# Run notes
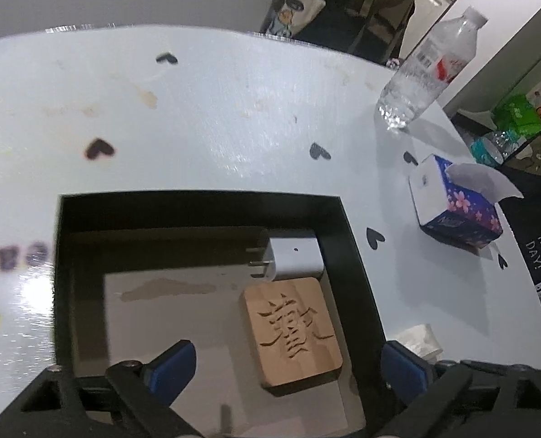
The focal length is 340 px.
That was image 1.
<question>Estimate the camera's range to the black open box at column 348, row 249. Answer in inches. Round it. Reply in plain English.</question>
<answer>9 in.</answer>
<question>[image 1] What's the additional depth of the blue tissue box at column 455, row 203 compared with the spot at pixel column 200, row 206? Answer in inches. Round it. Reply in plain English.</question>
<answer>Around 5 in, I think.</answer>
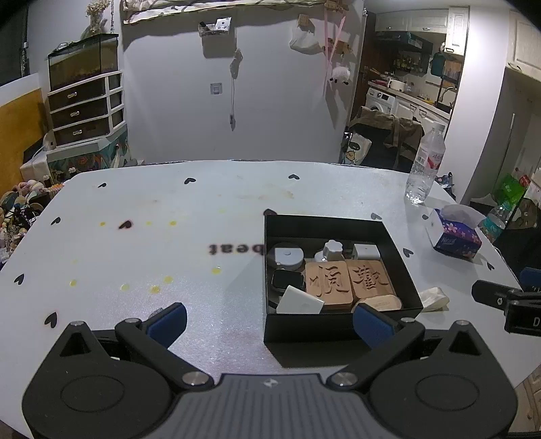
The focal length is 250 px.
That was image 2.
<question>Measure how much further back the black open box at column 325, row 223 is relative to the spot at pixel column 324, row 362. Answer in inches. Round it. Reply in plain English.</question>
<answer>Looks like 4 in.</answer>
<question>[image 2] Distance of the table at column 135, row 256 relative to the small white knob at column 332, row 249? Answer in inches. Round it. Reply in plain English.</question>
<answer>13 in or so.</answer>
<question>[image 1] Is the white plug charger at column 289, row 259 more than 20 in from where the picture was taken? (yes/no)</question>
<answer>No</answer>
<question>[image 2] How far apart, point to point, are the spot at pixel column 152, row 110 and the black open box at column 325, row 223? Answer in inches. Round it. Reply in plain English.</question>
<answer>It's about 43 in.</answer>
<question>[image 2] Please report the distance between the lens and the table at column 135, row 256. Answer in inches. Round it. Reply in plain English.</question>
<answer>That's 15 in.</answer>
